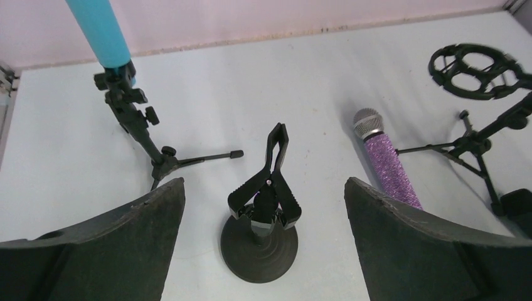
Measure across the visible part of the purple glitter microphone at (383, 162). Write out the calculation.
Real size ≈ 4.1 cm
Edge pixels: (373, 167), (398, 156)
Apparent size = √((398 - 373)² + (167 - 156)²) = 27 px
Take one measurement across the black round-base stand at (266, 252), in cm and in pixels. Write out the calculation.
Real size ≈ 10.4 cm
Edge pixels: (220, 244), (294, 258)
Apparent size = √((294 - 220)² + (258 - 244)²) = 75 px
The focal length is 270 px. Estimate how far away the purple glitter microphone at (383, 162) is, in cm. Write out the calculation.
Depth = focal length · real size / apparent size = 270 · 4.1 / 27 = 41.0 cm
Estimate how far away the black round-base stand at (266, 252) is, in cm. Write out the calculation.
Depth = focal length · real size / apparent size = 270 · 10.4 / 75 = 37.4 cm
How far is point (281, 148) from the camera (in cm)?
20.5
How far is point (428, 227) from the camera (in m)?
0.079
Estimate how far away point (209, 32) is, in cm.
56.1
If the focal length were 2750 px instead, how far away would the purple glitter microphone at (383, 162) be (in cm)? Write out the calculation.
Depth = focal length · real size / apparent size = 2750 · 4.1 / 27 = 417.6 cm
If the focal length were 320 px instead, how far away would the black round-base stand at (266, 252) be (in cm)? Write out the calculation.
Depth = focal length · real size / apparent size = 320 · 10.4 / 75 = 44.4 cm
